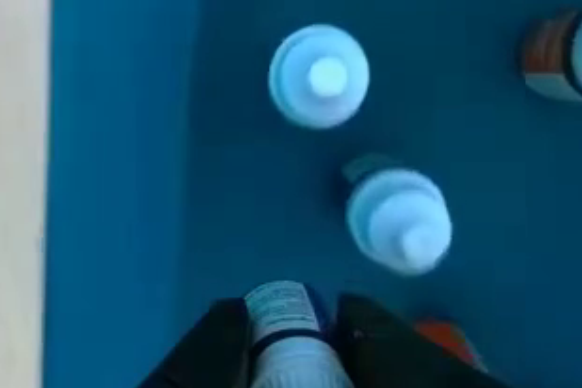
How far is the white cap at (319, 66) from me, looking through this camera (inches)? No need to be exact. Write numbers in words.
Four inches
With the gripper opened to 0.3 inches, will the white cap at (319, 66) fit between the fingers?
Nope
